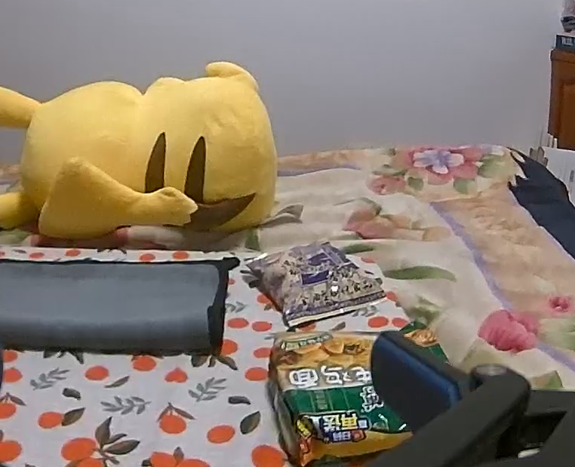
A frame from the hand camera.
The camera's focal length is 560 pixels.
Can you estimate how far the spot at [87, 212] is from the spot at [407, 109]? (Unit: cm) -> 138.6 cm
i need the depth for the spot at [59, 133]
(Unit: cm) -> 73.4 cm
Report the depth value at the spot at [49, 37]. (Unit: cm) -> 167.9 cm
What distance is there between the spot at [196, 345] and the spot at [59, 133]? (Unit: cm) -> 42.1 cm
